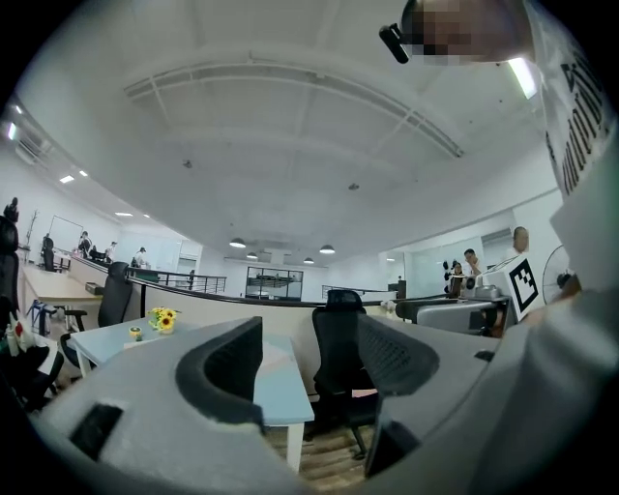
black office chair pixel: (x=341, y=338)
